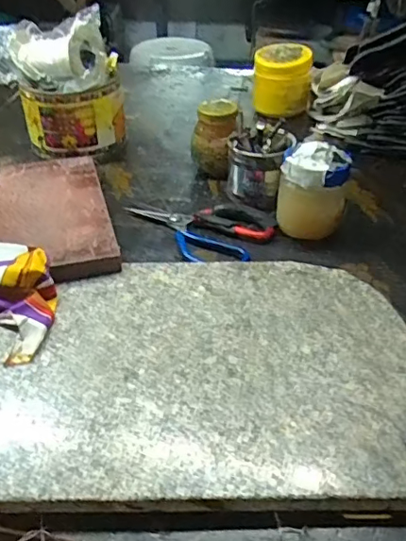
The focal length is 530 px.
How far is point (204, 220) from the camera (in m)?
0.647
